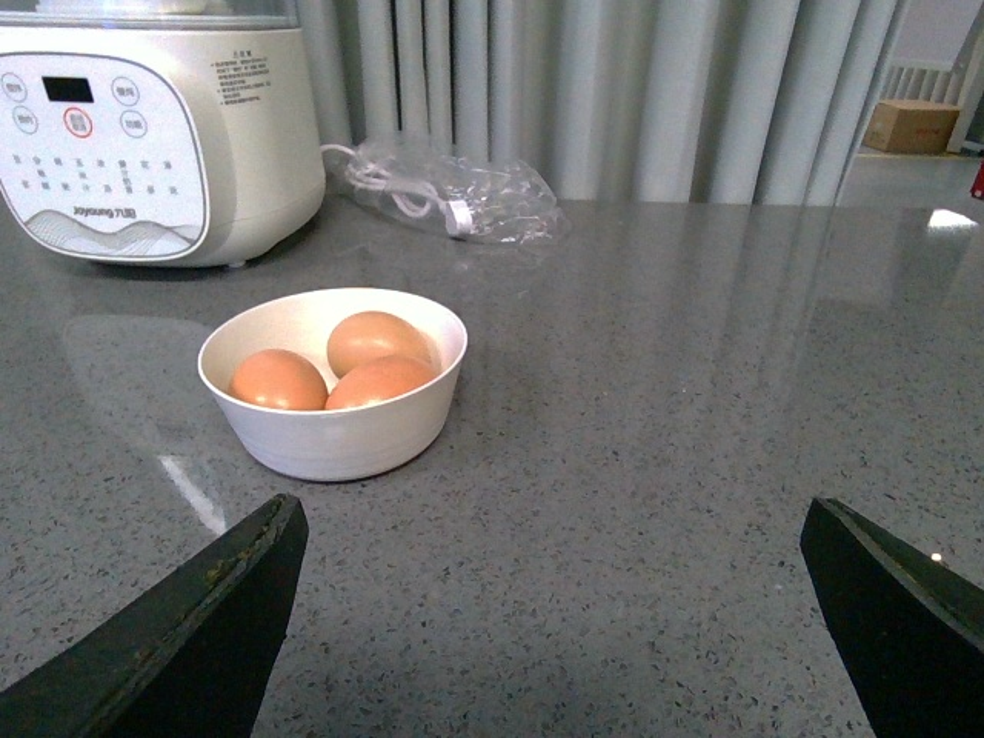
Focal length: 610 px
> sideways move needed to align with the white egg cooker?
8.7 inches left
> sideways move needed to align with the white bowl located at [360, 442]?
2.4 inches left
> 9.3 inches forward along the gripper axis — would that still leave it short of the white bowl? True or false?
false
> Along the gripper's pointing direction, would the white egg cooker lie beyond a 30 inches advance? True or false?
false
